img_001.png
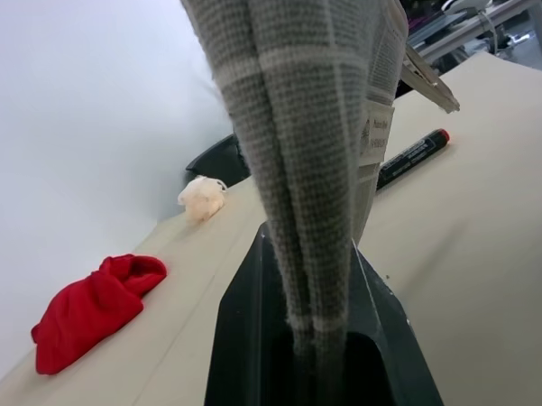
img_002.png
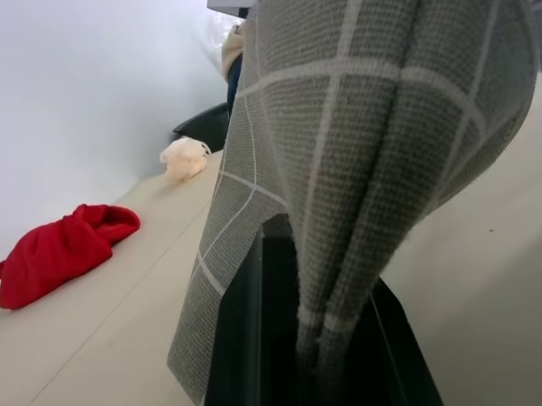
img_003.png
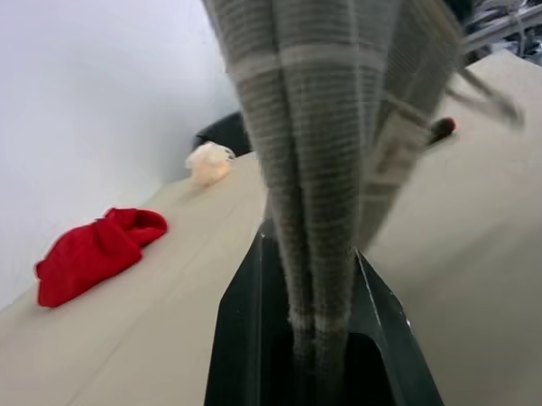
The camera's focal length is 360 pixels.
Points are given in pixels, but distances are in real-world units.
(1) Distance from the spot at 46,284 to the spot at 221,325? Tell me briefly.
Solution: The distance is about 48.9 centimetres.
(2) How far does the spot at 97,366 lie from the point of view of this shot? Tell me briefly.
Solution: Somewhere near 27.9 centimetres.
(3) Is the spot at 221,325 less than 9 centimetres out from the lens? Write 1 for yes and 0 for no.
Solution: 1
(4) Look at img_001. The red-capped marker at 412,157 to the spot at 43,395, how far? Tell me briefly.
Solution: Around 48.5 centimetres.
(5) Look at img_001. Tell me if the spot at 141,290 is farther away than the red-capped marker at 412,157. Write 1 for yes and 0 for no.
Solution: 1
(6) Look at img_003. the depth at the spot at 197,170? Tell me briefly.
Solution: The spot at 197,170 sits about 62.9 centimetres away.
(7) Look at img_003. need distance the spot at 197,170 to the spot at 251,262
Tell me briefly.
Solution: Somewhere around 57.2 centimetres.
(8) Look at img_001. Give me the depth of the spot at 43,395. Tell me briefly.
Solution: Looks like 41.0 centimetres.
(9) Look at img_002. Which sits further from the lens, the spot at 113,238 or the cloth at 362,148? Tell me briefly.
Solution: The spot at 113,238, it's more distant.
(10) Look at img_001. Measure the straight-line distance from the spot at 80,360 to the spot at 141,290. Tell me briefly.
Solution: About 10.6 centimetres.
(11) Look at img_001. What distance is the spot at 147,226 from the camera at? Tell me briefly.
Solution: Depth: 84.1 centimetres.
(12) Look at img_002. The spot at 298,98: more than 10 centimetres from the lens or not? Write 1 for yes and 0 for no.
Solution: 0
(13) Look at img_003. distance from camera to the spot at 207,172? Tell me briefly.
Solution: It's about 62.7 centimetres away.
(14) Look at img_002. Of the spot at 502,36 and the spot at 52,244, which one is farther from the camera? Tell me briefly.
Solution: The spot at 52,244 is more distant.
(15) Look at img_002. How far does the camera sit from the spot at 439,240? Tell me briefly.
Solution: It's 19.8 centimetres away.
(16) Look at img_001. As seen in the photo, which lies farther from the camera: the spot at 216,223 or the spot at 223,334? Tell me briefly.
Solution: The farther one is the spot at 216,223.
